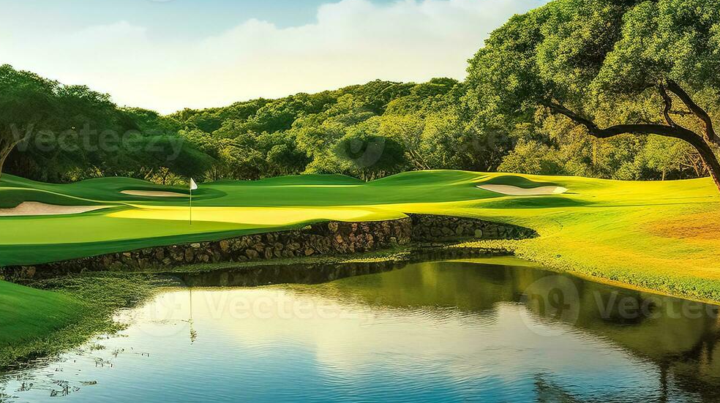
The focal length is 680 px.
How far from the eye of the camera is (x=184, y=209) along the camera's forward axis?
42306 millimetres

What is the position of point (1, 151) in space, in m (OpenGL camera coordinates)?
(-32.36, 4.54, -59.56)

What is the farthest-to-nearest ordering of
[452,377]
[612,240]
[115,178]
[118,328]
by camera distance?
1. [115,178]
2. [612,240]
3. [118,328]
4. [452,377]

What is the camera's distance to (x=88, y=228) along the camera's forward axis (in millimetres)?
29328

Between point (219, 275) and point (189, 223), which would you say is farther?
point (189, 223)

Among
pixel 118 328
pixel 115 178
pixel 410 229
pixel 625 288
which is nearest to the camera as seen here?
pixel 118 328

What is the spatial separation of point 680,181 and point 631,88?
137 feet

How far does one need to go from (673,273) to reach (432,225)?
17.2 m

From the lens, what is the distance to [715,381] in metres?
12.7

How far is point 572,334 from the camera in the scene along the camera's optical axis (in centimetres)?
1622

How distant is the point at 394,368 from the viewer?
1341 centimetres

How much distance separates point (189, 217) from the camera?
3477 centimetres

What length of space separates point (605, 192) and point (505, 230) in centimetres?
2331

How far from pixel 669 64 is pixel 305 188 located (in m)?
51.0

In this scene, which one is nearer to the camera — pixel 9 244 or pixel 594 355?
pixel 594 355

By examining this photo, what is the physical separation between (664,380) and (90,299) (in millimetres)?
14377

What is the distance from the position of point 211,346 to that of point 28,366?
3727 millimetres

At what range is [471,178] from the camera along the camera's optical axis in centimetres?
6847

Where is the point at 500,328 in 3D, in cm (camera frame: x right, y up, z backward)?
(333, -300, -1684)

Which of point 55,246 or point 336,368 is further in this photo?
point 55,246

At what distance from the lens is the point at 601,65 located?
23.4m

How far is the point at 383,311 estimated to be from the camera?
1875cm

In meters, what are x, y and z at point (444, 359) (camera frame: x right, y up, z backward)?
(1.66, -3.14, -14.06)
